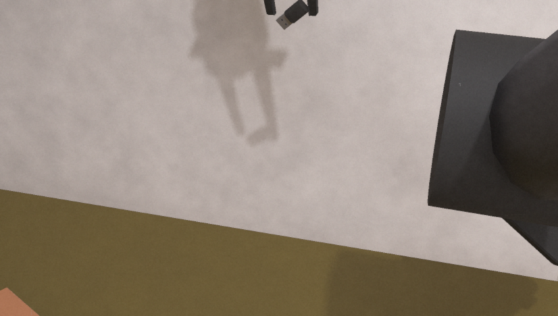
In this image, which is closer: the spot at pixel x=85, y=14 or the spot at pixel x=553, y=229?
1: the spot at pixel x=553, y=229
2: the spot at pixel x=85, y=14
1
For the spot at pixel x=293, y=65 and the plug at x=293, y=14, how much farther from the camera is the first?
1: 122 mm
2: 920 mm
3: 240 mm
4: 470 mm
3
From the camera's point of view, is the spot at pixel x=359, y=203 or the spot at pixel x=479, y=86 farther away?
1: the spot at pixel x=479, y=86
2: the spot at pixel x=359, y=203
2
closer to camera: the spot at pixel x=487, y=9 or the spot at pixel x=481, y=131?
1: the spot at pixel x=481, y=131
2: the spot at pixel x=487, y=9
1
